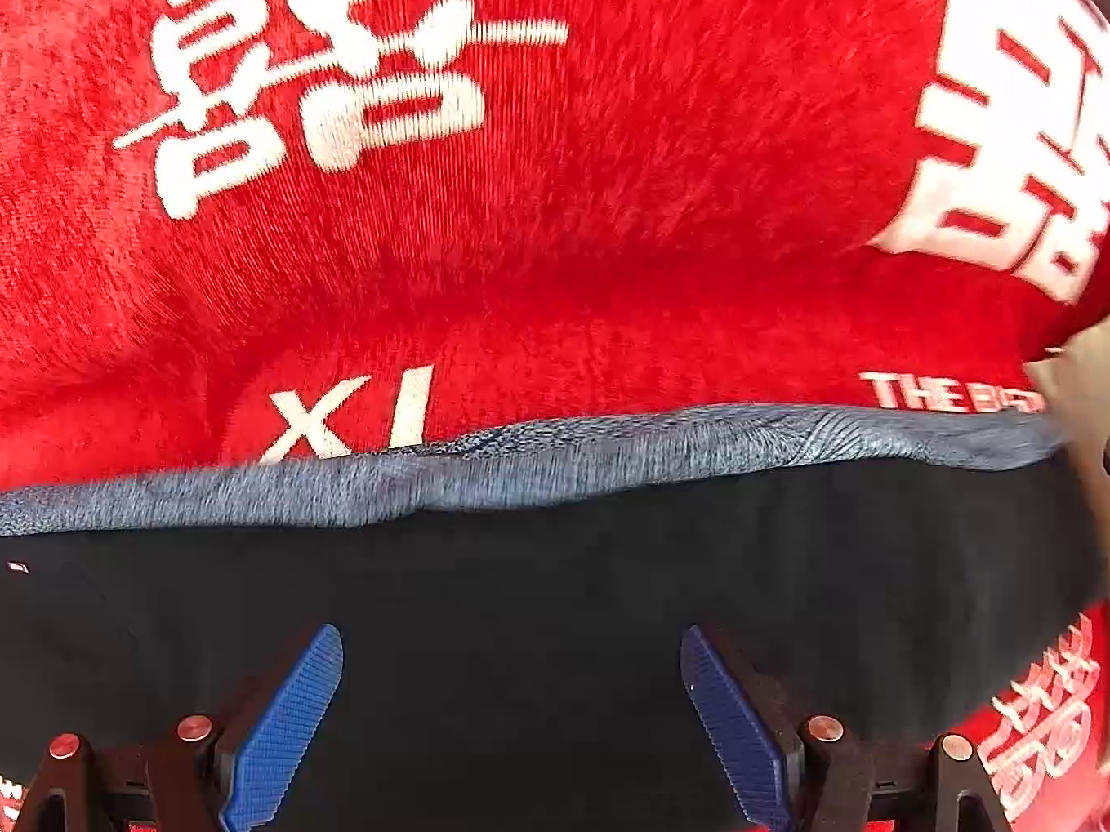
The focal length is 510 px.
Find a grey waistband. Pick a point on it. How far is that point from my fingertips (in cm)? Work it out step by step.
Where the fingertips would meet: at (509, 617), depth ≈ 13.1 cm
Grey waistband: at (540, 463), depth ≈ 20.6 cm
Ahead = object depth - fingertip depth = 20.6 - 13.1 = 7.5 cm
Right of the fingertips ≈ 1.2 cm
Down from the fingertips ≈ -4.4 cm
Total distance = √(ahead² + right² + down²) = √(7.5² + 1.2² + (-4.4)²) = 8.8 cm
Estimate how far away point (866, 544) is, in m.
0.194
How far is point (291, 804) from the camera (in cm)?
16.5
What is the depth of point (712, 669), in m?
0.099
